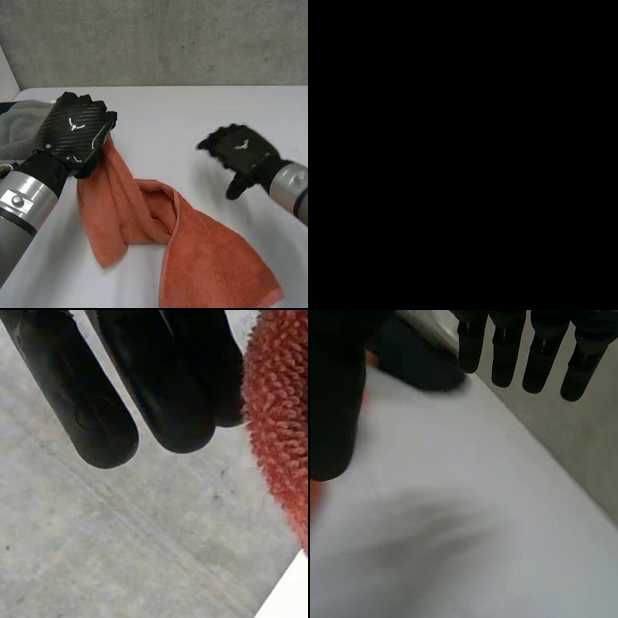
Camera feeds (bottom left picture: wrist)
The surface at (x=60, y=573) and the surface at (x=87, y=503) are 97 millimeters apart.
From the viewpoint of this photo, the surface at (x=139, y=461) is 738 millimeters away.
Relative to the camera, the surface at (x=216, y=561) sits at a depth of 728 millimeters.
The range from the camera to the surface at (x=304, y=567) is 686 millimeters.
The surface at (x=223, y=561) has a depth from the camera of 730 millimeters.
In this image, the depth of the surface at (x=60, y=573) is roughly 682 millimeters.
